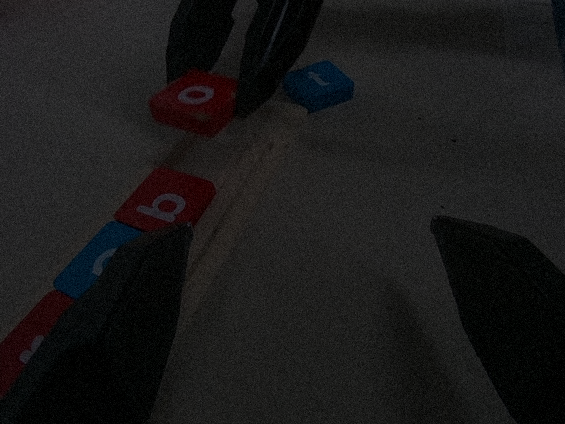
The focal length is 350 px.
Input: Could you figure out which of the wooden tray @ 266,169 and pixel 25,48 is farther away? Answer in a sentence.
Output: Comparing the wooden tray @ 266,169 with pixel 25,48, the object at greater depth is pixel 25,48.
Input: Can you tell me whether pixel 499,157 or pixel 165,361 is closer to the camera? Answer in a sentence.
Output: Of pixel 499,157 and pixel 165,361, the one in front from the camera's view is pixel 165,361.
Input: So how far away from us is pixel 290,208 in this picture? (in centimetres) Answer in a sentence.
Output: The estimated depth of pixel 290,208 from the camera is 14.7 cm.
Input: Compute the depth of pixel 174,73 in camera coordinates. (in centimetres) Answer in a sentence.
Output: The estimated depth of pixel 174,73 from the camera is 15.5 cm.
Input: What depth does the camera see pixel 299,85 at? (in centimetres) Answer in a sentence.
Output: Pixel 299,85 has a depth from the camera of 18.9 cm.
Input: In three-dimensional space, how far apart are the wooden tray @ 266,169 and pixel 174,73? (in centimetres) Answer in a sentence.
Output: In the real scene, the wooden tray @ 266,169 and pixel 174,73 are separated by 5.9 cm, point to point.
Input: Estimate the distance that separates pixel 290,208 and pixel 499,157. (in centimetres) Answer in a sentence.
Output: Measured point to point, pixel 290,208 and pixel 499,157 are 10.0 cm apart.
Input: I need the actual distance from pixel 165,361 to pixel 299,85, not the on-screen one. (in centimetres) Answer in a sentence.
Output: Pixel 165,361 and pixel 299,85 sit about 15.5 cm from each other.
